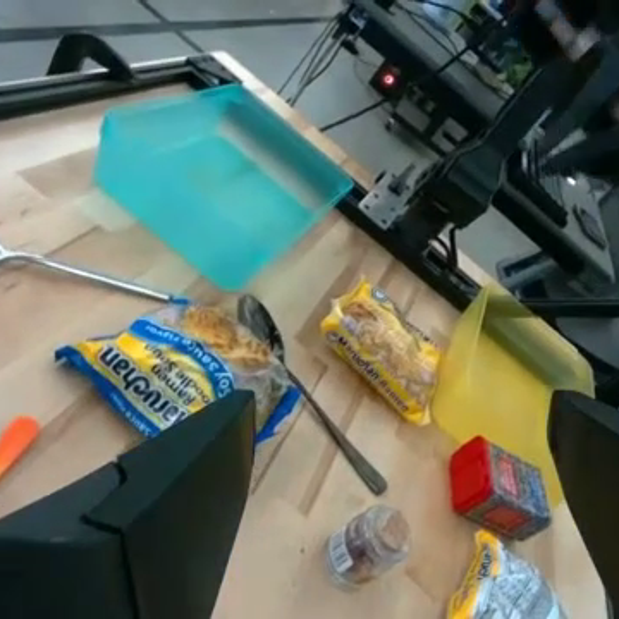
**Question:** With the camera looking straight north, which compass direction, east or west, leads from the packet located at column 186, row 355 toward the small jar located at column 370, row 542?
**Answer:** east

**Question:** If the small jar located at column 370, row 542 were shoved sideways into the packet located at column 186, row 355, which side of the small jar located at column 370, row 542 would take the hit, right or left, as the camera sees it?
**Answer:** left

